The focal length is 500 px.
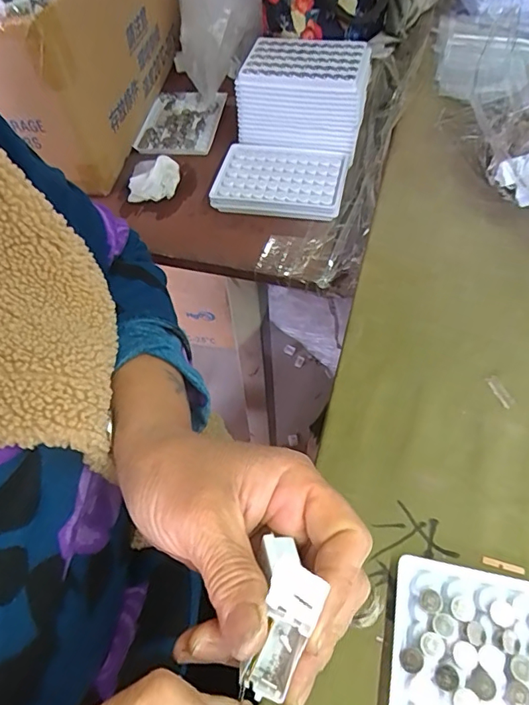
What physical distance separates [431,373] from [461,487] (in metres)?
0.080

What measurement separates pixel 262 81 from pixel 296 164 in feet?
0.291

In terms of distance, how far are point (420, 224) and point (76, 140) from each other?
13.30 inches

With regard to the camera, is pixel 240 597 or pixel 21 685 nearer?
pixel 240 597

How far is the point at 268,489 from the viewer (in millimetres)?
209

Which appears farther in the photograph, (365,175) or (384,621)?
(365,175)

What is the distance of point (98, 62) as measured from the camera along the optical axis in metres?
0.474

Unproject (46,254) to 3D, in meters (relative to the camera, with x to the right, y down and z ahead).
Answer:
(-0.107, -0.048, 0.244)

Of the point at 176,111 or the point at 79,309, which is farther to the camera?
the point at 176,111

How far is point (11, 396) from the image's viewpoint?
0.219 meters

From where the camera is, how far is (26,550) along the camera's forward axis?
221 millimetres

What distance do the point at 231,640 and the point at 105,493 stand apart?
0.502 feet

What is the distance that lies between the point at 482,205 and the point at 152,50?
435mm

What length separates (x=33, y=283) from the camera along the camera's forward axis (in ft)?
0.814

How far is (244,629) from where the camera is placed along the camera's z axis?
0.549 ft

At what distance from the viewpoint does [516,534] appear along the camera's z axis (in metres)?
0.275

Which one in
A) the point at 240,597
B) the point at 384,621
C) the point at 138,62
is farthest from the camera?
the point at 138,62

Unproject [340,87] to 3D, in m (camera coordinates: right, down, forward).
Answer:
(0.075, -0.261, 0.487)

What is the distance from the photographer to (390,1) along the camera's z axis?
2.078 ft

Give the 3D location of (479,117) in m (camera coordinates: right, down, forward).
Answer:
(0.173, -0.189, 0.397)

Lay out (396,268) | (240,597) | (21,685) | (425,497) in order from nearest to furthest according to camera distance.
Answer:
1. (240,597)
2. (21,685)
3. (425,497)
4. (396,268)

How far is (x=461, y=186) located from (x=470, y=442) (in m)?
0.255

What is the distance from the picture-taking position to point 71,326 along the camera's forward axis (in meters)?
0.262
